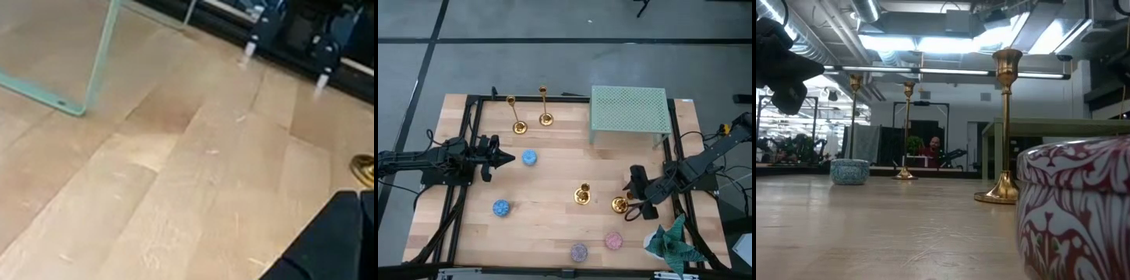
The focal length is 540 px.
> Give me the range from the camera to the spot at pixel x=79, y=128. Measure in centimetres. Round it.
The depth is 44cm.
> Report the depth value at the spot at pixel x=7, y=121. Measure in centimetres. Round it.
Roughly 42cm.
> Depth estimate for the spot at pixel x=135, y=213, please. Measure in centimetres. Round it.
About 37cm.
